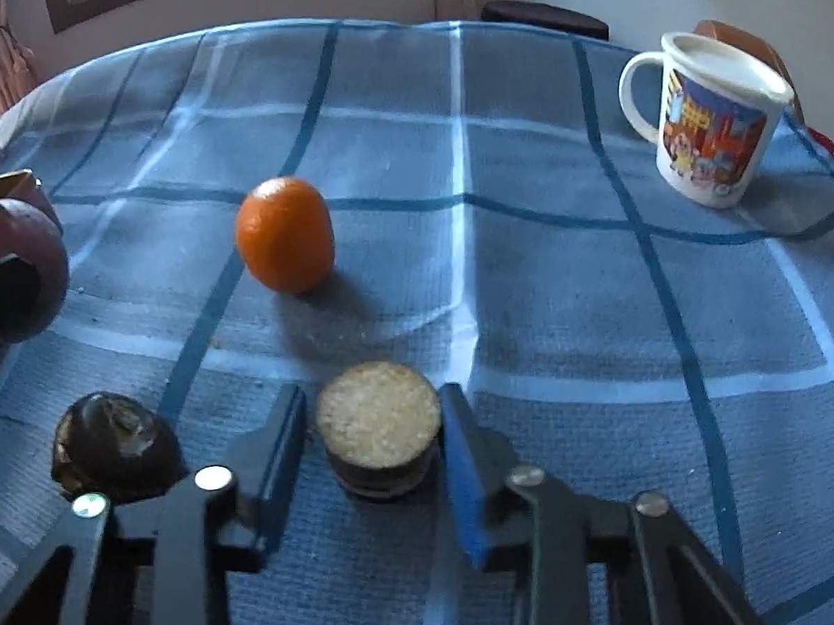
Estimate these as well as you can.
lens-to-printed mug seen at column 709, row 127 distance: 18.0 cm
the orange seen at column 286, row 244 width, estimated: 4.0 cm
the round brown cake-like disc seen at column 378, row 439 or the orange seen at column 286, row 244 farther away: The orange
